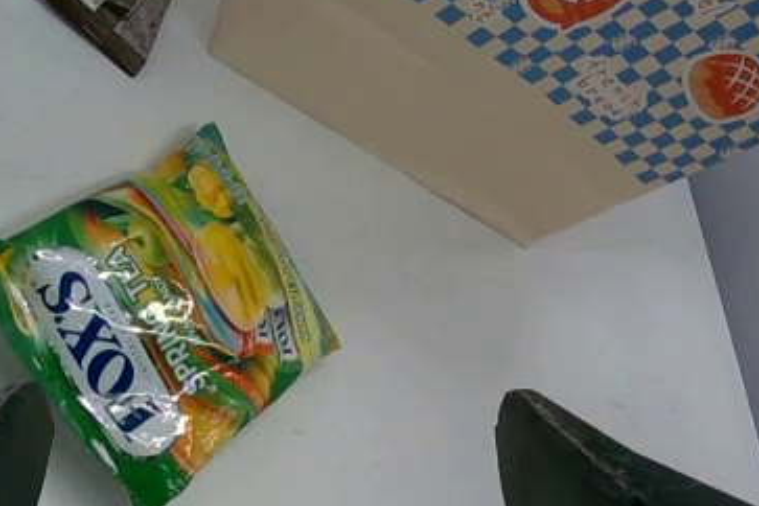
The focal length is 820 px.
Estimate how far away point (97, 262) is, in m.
0.343
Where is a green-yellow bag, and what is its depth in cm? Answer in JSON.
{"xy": [157, 316], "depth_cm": 35.5}
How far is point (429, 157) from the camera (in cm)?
53.5
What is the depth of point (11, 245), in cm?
32.8
